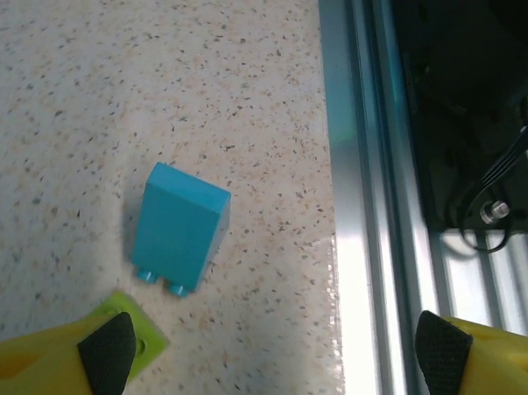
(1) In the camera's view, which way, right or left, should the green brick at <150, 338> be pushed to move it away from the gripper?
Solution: left
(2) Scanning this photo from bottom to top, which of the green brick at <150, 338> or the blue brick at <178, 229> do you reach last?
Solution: the blue brick
